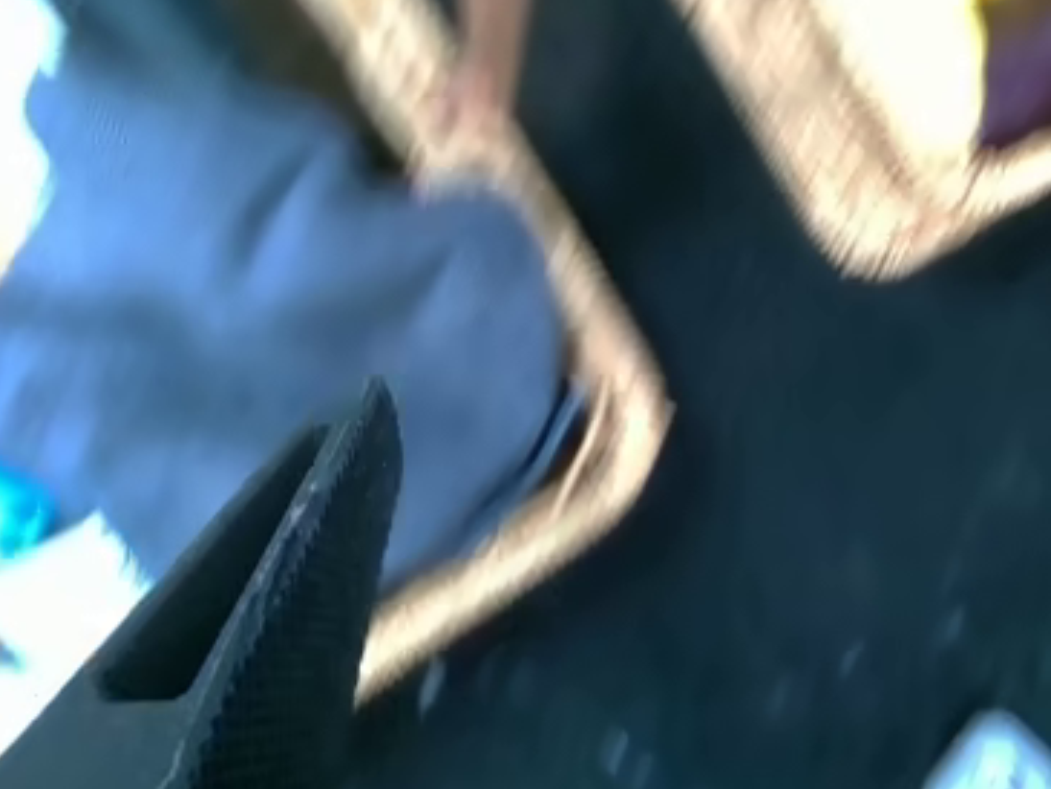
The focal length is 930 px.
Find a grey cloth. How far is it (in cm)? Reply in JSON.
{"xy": [237, 274], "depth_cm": 19.4}
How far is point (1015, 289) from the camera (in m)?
0.32
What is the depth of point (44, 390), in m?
0.23
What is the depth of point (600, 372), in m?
0.21
